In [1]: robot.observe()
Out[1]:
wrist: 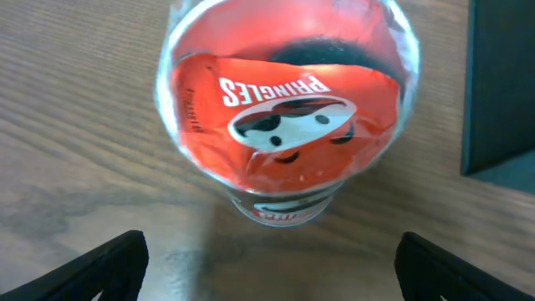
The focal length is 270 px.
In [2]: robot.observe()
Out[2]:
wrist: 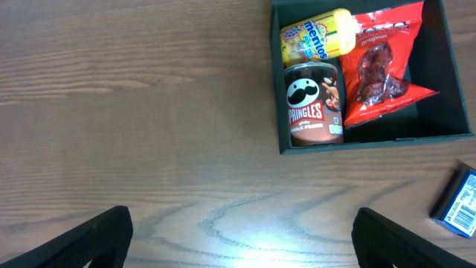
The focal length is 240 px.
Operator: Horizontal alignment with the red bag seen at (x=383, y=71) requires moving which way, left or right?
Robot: right
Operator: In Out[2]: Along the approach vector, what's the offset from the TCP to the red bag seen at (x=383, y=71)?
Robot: around 0.24 m
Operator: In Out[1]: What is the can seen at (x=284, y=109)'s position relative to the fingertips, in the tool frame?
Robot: 0.00 m to the right, 0.05 m up, 0.01 m back
